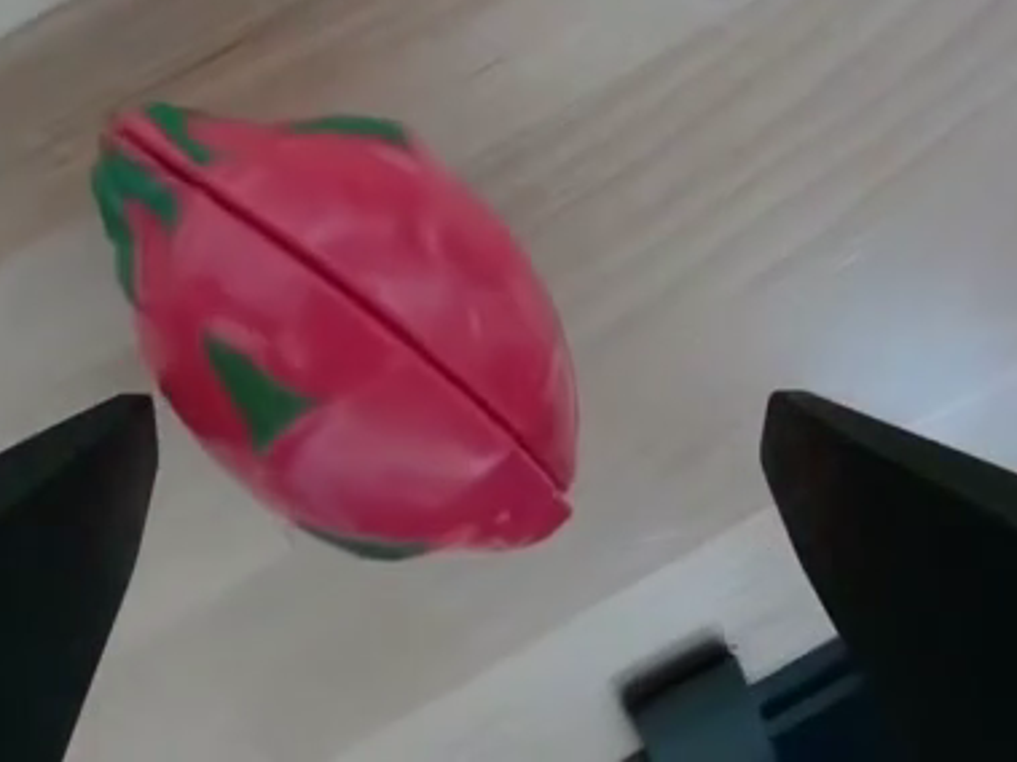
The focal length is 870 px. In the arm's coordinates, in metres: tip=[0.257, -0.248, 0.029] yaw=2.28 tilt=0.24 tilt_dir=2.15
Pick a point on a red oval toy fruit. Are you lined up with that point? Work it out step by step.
Red oval toy fruit: pixel (347, 323)
Going straight down, the gripper lands at: (401, 331)
Offset right in the image ≈ -0.017 m
Offset up in the image ≈ 0.022 m
Image right, in the arm's axes = (cos(yaw), sin(yaw)) = (cos(2.28), sin(2.28)) = (-0.651, 0.759)
Image up, in the arm's axes = (-sin(yaw), cos(yaw)) = (-0.759, -0.651)
Move = offset right · image right + offset up · image up = -0.017 · (-0.651, 0.759) + 0.022 · (-0.759, -0.651) = (-0.006, -0.027) m
Goal = tip + move = (0.257, -0.248) + (-0.006, -0.027) = (0.251, -0.275) m
Distance to move = √((-0.006)² + (-0.027)²) = 0.028 m
Lined up (within 0.02 m)? 0.028 ≥ 0.02, so no
